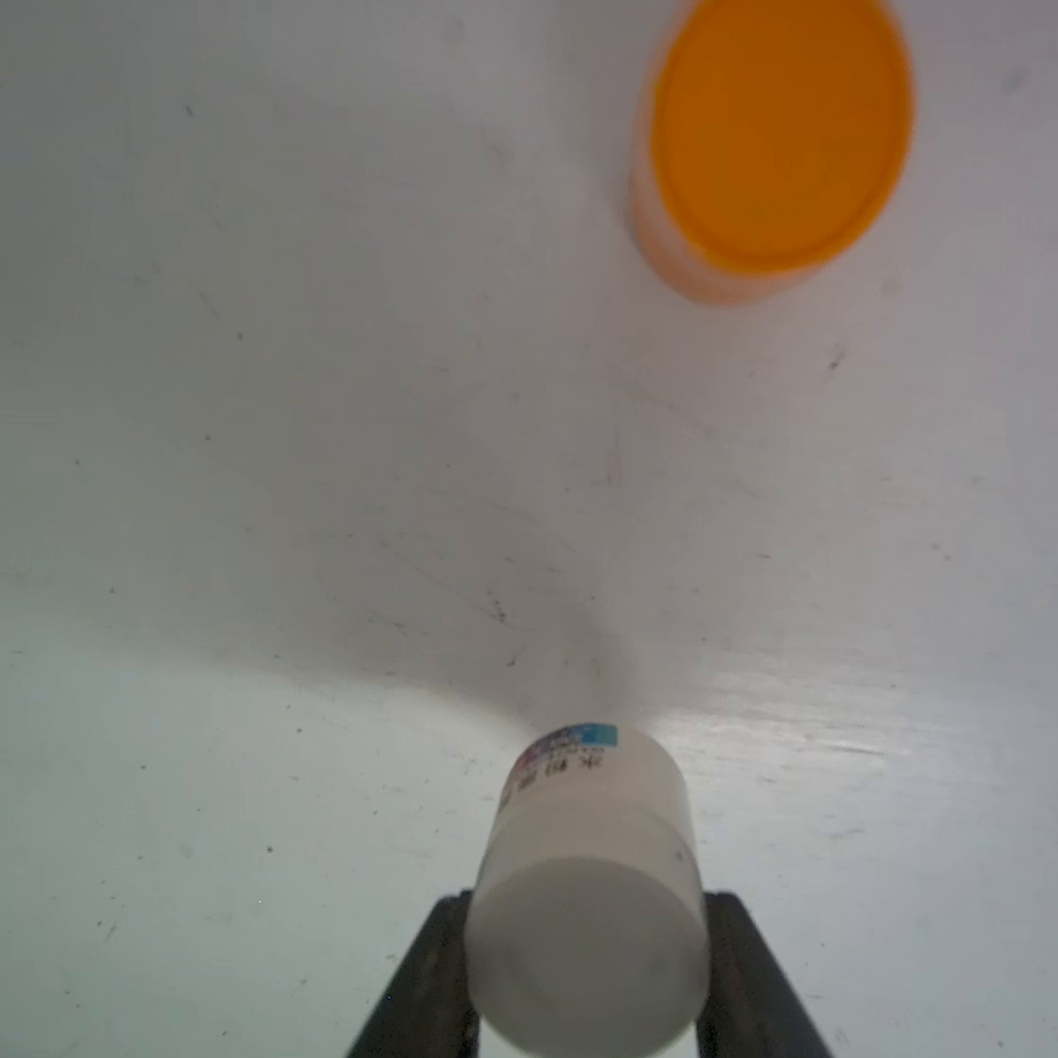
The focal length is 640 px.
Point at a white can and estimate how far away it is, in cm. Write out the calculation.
Pixel: (584, 912)
Endpoints: (469, 907), (700, 886)
Apparent size = sqrt((700 - 469)^2 + (907 - 886)^2) = 232 px
True size: about 2.8 cm
Depth = focal length * true size / apparent size = 640 * 2.8 / 232 = 7.7 cm
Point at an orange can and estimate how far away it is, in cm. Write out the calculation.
Pixel: (774, 112)
Endpoints: (635, 151), (907, 151)
Apparent size = 907 - 635 = 272 px
True size: about 3.3 cm
Depth = focal length * true size / apparent size = 640 * 3.3 / 272 = 7.8 cm
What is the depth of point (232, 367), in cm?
11.8
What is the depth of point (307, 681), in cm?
13.4
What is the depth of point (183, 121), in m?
0.108
